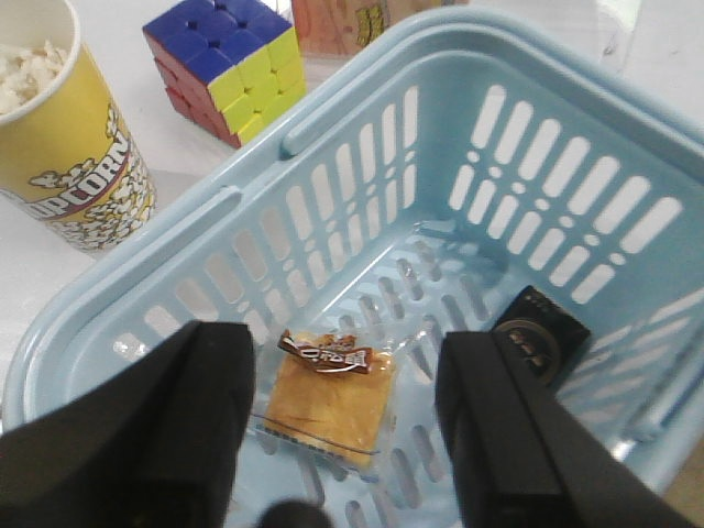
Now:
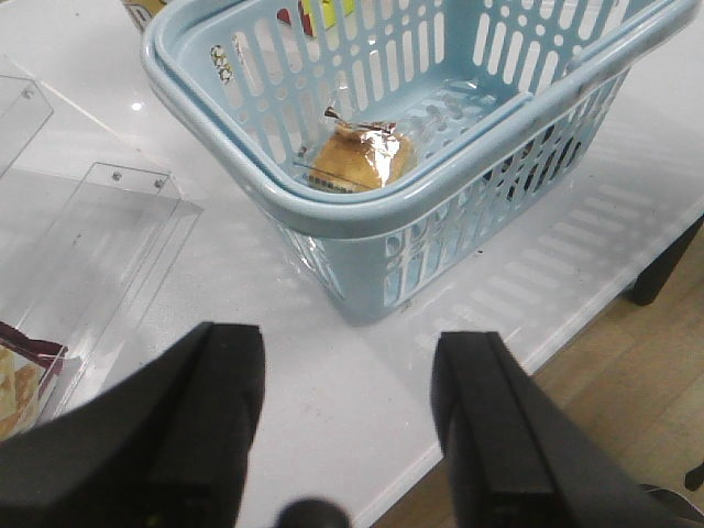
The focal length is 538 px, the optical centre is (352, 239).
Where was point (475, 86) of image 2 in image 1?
[452, 229]
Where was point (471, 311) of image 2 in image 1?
out of view
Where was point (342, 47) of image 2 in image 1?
[295, 250]
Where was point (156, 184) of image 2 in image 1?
hidden
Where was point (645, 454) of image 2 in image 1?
hidden
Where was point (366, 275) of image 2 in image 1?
out of view
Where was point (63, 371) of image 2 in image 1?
out of view
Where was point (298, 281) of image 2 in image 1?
out of view
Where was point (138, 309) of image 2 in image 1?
out of view
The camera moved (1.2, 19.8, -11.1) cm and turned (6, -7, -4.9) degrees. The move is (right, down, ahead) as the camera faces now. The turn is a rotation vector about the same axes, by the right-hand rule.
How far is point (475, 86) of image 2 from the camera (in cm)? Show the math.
Same point in image 1: (452, 229)
Lens distortion: small
Without the rotation = (452, 229) rotated by (-6, 7, 4.9) degrees = (521, 298)
Parallax in y = 298 − 86 = 212 px
Pixels from centre = 298 − 239 = 59 px
Depth = (focal length × move down − pixels from centre × move ahead) / parallax = (538 × 19.8 − 59 × (-11.1)) / 212 = (10652.4 − (-654.9)) / 212 = 11307.3 / 212 = 53.3 cm
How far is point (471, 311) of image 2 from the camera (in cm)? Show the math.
Same point in image 1: out of view, so can't triangulate
Estimated depth ≈ 41.4 cm
